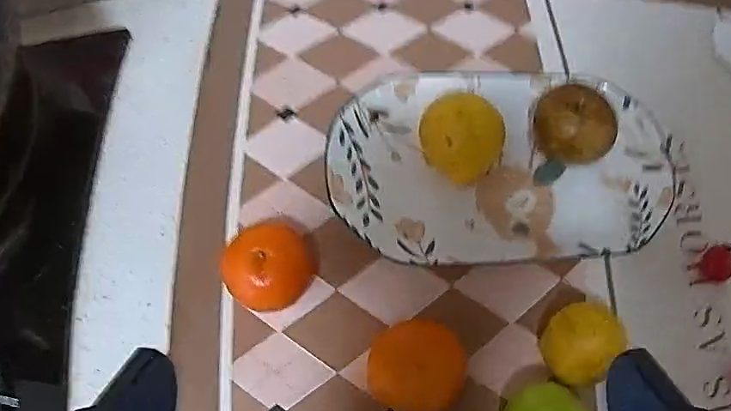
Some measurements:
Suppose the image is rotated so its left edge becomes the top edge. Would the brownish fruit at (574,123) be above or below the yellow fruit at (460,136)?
Below.
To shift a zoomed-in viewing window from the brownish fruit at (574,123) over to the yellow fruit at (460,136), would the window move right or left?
Left.
